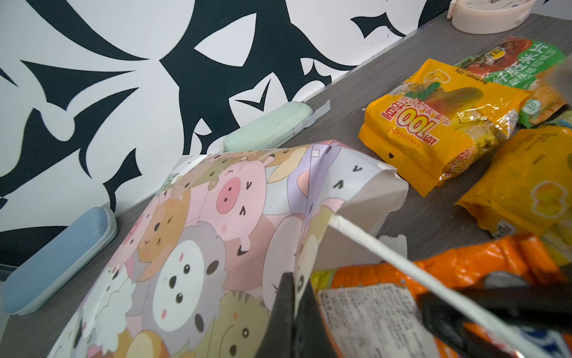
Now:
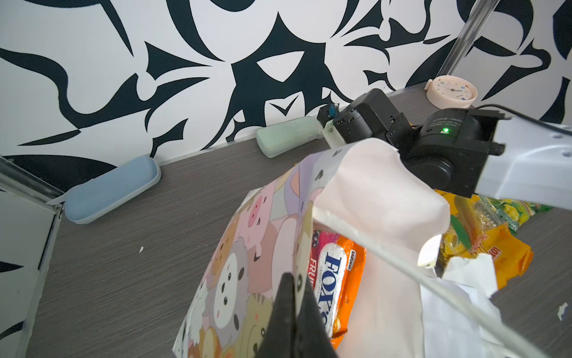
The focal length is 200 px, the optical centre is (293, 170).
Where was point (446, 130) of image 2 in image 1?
moved
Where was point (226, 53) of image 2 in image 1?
[146, 47]
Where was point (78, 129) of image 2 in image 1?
[2, 197]
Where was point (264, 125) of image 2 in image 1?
[237, 129]
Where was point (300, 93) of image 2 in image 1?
[272, 75]
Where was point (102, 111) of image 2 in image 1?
[19, 167]
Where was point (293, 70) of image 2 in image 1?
[250, 45]
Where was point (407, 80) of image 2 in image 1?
[418, 18]
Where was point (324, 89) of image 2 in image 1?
[304, 61]
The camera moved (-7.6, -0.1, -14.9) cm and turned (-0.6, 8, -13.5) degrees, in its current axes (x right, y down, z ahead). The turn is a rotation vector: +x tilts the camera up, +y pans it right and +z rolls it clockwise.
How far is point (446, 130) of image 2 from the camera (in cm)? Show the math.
Match in image 1: it moved, so can't triangulate
Estimated depth ≈ 20.2 cm
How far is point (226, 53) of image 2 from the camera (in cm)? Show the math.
Match in image 1: (146, 47)
Lens distortion: small, but non-square pixels can throw off triangulation
Estimated depth ≈ 41.9 cm
